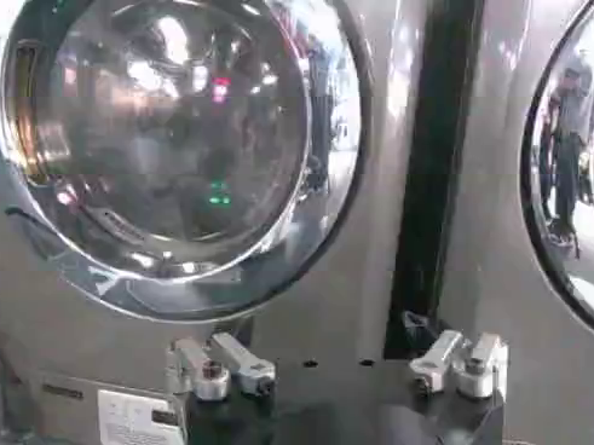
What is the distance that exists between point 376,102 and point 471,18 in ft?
0.56

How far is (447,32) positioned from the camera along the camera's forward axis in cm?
54.3

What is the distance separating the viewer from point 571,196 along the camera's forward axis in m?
0.53

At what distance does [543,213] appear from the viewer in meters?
0.55

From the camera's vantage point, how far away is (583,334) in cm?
56.7

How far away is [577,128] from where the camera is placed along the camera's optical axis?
517 millimetres

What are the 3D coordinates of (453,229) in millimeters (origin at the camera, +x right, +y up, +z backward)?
(233, -10, -579)

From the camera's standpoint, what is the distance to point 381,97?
0.54 metres

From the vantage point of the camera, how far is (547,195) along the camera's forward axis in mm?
541

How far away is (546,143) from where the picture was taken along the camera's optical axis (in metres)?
0.53

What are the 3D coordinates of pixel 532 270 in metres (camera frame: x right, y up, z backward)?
(0.349, -0.071, -0.566)
